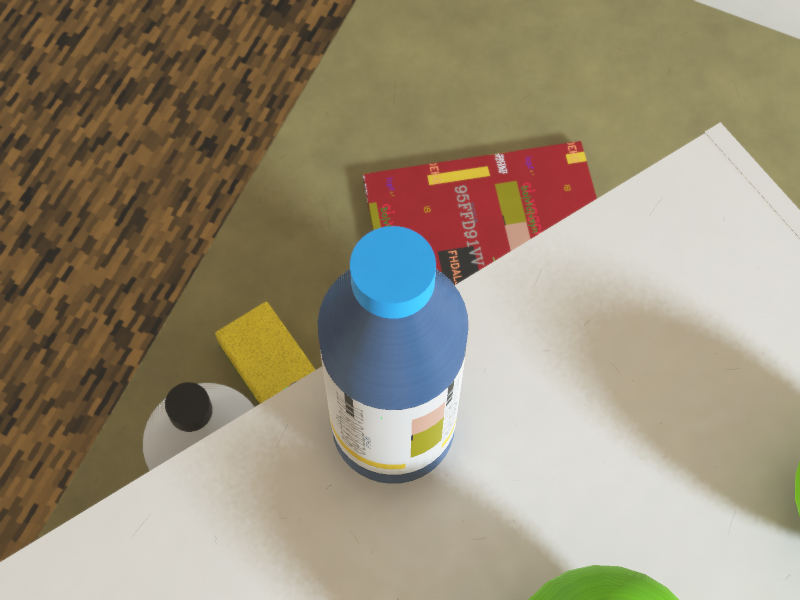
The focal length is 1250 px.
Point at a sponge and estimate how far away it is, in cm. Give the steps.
Location: (263, 352)
Edges: (237, 370), (290, 334)
Size in pixels = sqrt((290 - 237)^2 + (370 - 334)^2) = 64 px
Physical size ≈ 5.9 cm
Depth = focal length * physical size / size in pixels = 1250 * 5.9 / 64 = 115.2 cm
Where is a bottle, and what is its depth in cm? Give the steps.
Location: (393, 357)
Edges: (320, 345), (463, 363)
Size in pixels = sqrt((463 - 320)^2 + (363 - 345)^2) = 144 px
Physical size ≈ 5.5 cm
Depth = focal length * physical size / size in pixels = 1250 * 5.5 / 144 = 47.7 cm
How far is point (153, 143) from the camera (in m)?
2.08
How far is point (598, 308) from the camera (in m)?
0.62
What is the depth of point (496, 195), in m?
1.24
